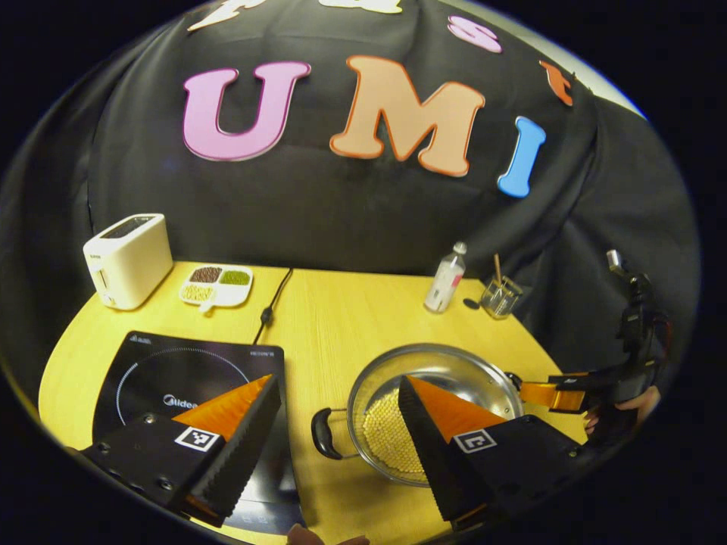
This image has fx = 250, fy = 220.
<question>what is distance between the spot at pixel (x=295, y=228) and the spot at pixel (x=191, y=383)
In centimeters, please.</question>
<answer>Best guess: 43.2 centimeters.</answer>
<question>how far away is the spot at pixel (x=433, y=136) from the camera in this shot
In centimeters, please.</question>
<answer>Approximately 44.3 centimeters.</answer>
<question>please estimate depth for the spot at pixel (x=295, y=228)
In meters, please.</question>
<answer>0.542 meters.</answer>
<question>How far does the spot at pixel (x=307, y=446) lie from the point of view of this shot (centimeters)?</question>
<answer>22.3 centimeters or so.</answer>
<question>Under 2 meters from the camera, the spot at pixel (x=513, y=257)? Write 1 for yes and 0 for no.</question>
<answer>1</answer>
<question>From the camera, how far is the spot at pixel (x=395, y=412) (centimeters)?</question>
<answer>About 27.7 centimeters from the camera.</answer>
